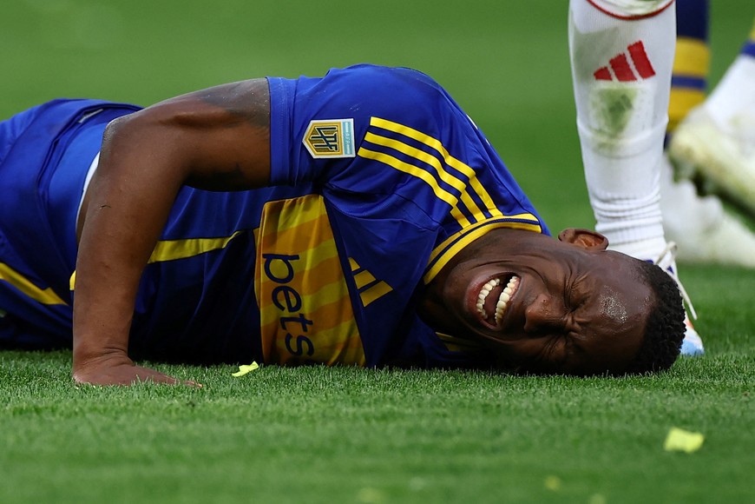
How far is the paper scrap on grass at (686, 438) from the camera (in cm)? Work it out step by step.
Edge pixels: (666, 437), (702, 445)
True size ≈ 3.5 cm
Size in the image = √((702 - 666)² + (445 - 437)²) = 37 px
Focal length ≈ 8960 px
Distance = focal length · true size / size in the image = 8960 · 3.5 / 37 = 847.6 cm
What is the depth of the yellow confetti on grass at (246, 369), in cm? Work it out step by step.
Edge pixels: (231, 375), (257, 363)
True size ≈ 2.8 cm
Size in the image = √((257 - 231)² + (375 - 363)²) = 29 px
Distance = focal length · true size / size in the image = 8960 · 2.8 / 29 = 865.1 cm
